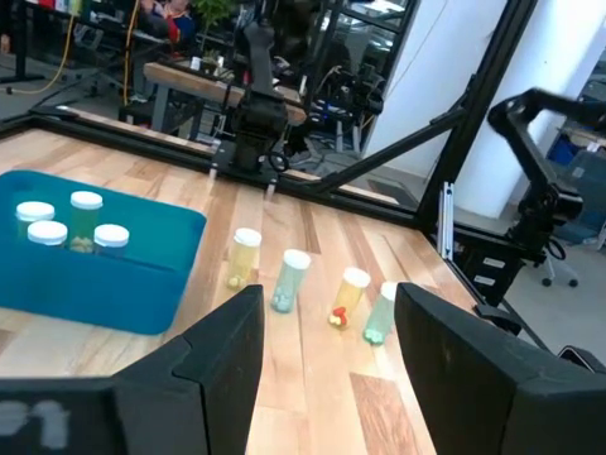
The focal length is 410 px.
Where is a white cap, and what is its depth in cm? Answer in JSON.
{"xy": [110, 233], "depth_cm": 33.9}
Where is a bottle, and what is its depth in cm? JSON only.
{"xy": [85, 200], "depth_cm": 38.2}
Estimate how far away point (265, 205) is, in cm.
69.1
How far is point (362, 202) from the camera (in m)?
0.820
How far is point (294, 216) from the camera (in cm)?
68.2
